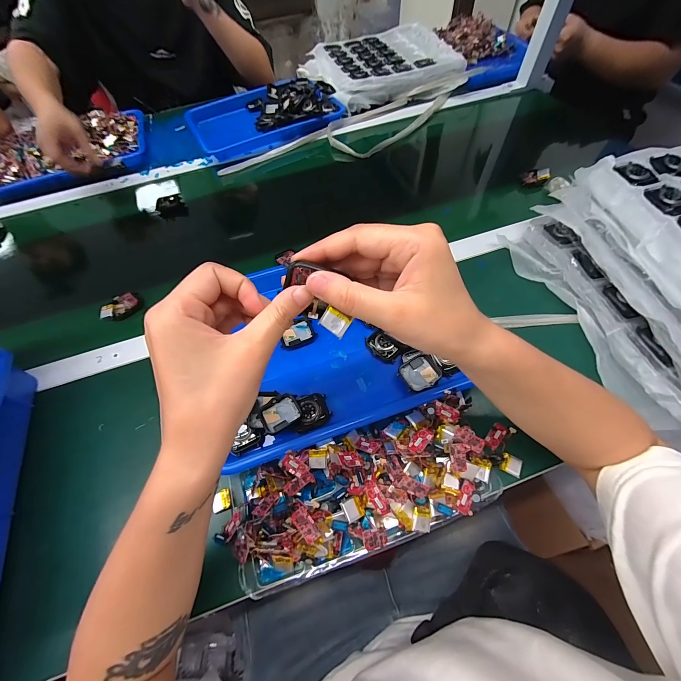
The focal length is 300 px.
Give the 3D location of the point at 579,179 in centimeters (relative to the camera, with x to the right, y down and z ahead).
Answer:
(31.6, -21.3, 39.8)

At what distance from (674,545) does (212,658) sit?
0.849 m

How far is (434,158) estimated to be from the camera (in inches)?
61.45

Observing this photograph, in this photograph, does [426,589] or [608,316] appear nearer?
[608,316]

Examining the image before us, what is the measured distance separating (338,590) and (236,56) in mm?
1158

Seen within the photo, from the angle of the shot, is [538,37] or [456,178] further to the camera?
[456,178]

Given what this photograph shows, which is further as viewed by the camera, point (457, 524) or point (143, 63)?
point (143, 63)

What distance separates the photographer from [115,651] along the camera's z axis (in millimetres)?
192

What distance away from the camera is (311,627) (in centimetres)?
40.6

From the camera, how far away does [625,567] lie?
8.65 inches

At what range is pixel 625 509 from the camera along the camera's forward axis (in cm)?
22.3

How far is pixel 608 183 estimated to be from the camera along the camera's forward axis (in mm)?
369

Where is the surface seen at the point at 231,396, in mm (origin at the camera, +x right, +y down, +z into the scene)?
(-57, 30, 158)

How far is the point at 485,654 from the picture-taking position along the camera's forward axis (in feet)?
0.812

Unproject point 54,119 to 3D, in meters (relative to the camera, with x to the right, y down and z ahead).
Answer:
(-0.481, -0.372, 0.506)

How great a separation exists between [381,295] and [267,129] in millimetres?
675

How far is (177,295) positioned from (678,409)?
459 millimetres

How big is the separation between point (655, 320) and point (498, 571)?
328 millimetres

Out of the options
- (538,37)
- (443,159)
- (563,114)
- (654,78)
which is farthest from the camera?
(443,159)

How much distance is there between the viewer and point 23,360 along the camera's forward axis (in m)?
1.156

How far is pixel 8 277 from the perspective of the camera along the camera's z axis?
112.5cm

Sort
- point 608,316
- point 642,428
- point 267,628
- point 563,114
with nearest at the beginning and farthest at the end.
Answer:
point 642,428, point 608,316, point 267,628, point 563,114

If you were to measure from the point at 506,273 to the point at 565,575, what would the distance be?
1.234ft
